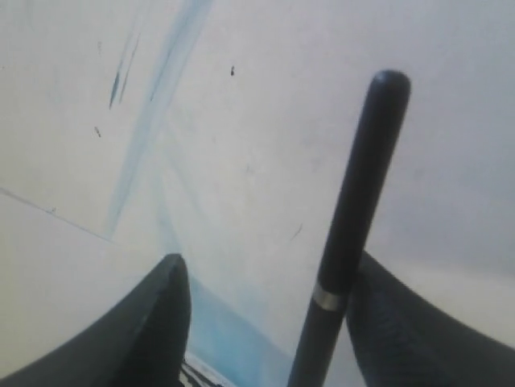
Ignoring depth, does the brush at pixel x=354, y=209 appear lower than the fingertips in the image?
No.

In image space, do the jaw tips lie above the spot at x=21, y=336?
Yes.

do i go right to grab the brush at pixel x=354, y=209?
yes

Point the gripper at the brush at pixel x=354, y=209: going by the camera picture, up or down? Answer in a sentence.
Judging by the wrist camera, the tool tip reaches alignment with the brush at pixel x=354, y=209 by moving up.

